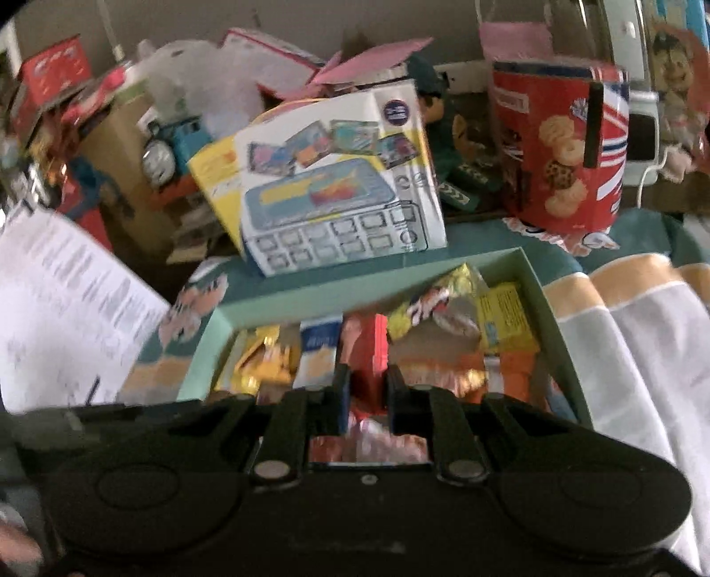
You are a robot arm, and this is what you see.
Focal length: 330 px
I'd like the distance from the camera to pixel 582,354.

Its depth is about 0.265 metres.

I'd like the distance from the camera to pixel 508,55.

Its depth is about 0.423 metres.

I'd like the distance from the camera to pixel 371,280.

Its depth is about 0.358 metres.

